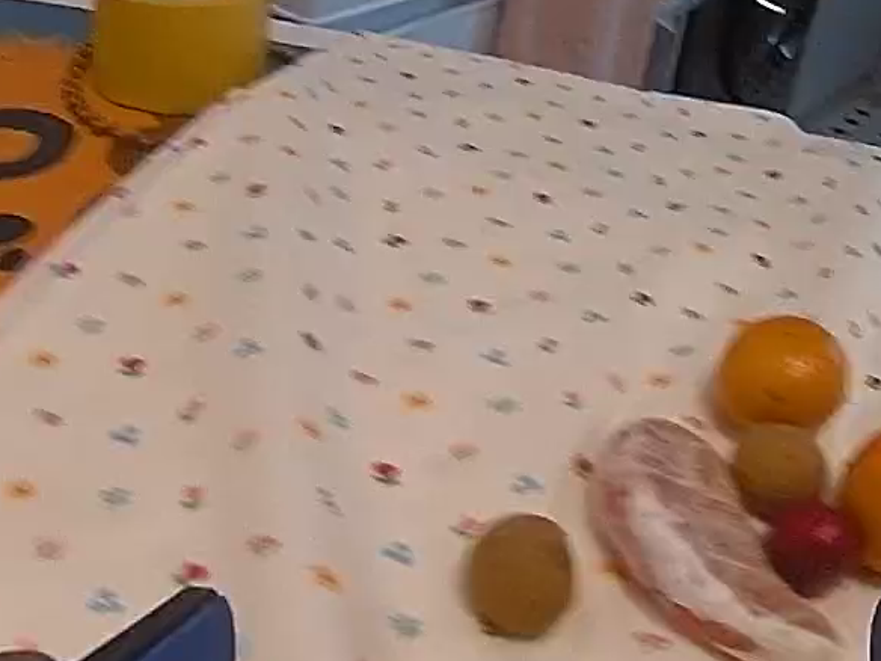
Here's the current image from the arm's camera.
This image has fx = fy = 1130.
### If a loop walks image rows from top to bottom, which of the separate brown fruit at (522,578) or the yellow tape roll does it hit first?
the yellow tape roll

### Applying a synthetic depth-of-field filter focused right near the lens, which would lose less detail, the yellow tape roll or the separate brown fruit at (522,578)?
the separate brown fruit

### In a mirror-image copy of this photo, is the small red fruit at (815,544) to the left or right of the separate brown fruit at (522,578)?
left

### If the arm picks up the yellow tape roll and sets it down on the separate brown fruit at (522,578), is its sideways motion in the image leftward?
no

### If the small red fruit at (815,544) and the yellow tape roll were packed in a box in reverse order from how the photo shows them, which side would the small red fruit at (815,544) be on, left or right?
left

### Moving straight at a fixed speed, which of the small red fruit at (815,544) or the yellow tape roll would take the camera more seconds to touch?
the yellow tape roll

